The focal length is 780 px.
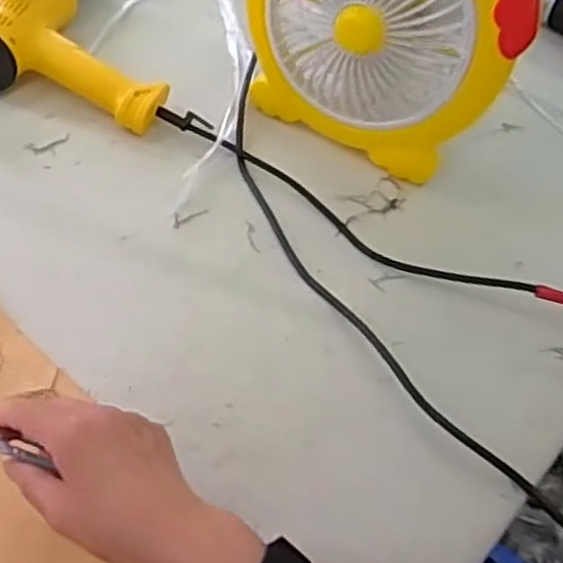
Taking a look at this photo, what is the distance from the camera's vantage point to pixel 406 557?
50.1 cm

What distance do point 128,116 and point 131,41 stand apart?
150 millimetres

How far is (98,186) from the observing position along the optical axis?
0.671 meters

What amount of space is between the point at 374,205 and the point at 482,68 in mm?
146

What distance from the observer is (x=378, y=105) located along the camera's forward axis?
0.700 metres

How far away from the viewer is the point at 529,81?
34.73 inches

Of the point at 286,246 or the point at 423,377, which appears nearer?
the point at 423,377

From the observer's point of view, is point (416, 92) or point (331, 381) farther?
point (416, 92)

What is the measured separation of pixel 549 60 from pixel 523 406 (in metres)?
0.468

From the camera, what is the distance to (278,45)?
70.5 centimetres

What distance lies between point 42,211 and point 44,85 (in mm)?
167

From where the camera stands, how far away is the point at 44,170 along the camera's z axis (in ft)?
2.214

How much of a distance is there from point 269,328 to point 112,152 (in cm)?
23.3

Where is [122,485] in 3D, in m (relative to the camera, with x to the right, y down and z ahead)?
(-0.082, 0.104, 0.396)

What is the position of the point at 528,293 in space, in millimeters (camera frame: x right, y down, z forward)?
(187, 8, 633)

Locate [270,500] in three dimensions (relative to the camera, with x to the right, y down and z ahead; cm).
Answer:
(-0.9, 14.3, 52.0)

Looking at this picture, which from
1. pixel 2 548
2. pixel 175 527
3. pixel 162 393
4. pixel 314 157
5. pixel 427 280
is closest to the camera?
pixel 175 527

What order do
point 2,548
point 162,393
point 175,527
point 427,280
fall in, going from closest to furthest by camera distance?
point 175,527 < point 2,548 < point 162,393 < point 427,280

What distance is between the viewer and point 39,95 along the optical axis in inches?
28.91

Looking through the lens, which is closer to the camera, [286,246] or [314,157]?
[286,246]

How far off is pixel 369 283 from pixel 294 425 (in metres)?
0.147

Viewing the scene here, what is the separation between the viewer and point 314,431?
0.555 meters

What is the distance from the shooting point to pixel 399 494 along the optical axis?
1.730 feet
